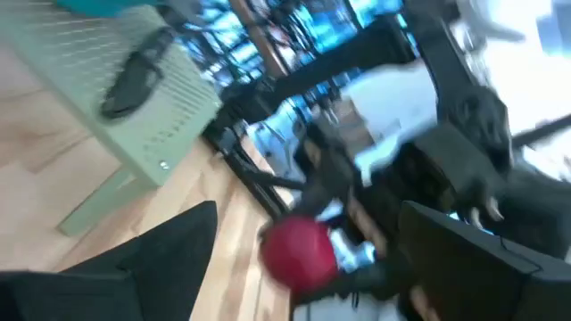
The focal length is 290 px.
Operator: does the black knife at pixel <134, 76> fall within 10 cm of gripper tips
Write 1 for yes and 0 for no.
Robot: 0
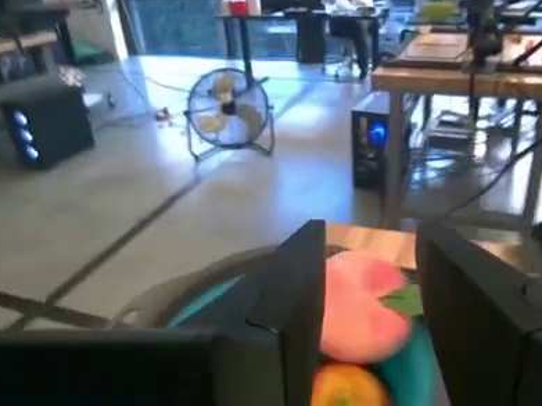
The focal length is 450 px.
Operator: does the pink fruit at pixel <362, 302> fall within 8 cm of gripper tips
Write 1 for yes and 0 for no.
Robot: 0
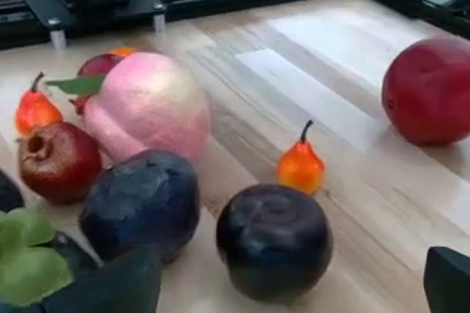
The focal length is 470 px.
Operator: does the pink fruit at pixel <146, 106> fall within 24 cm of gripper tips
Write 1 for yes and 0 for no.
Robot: 1
